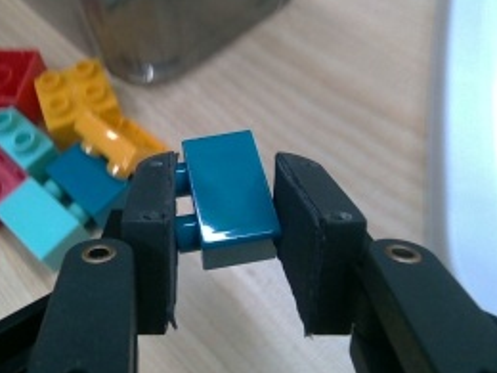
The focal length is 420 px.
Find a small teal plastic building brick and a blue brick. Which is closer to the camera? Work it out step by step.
Small teal plastic building brick: pixel (12, 131), depth: about 17.3 cm
Blue brick: pixel (239, 224), depth: about 9.4 cm
Comparison: 9.4 < 17.3
Answer: blue brick
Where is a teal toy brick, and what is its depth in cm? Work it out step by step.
Pixel: (44, 224)
Opposite edges: (22, 242), (60, 204)
Size in the image = sqrt((60 - 22)^2 + (242 - 204)^2) = 54 px
Real size: about 1.9 cm
Depth = focal length * real size / size in the image = 420 * 1.9 / 54 = 14.8 cm
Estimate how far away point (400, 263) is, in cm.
6.7
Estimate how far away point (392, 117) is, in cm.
18.7
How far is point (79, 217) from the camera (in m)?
0.159
